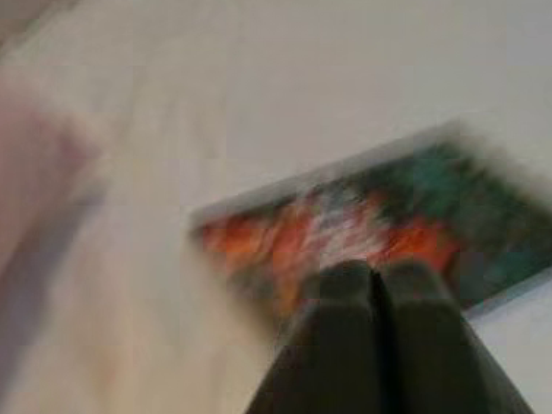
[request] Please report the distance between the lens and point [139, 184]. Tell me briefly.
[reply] Roughly 42.5 centimetres.
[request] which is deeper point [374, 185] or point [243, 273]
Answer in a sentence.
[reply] Point [374, 185] is further away.
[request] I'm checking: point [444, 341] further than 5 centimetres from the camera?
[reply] Yes.
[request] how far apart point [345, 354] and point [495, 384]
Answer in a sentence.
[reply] My estimate is 1.7 centimetres.
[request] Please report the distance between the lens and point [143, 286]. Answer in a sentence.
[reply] It's about 33.7 centimetres away.
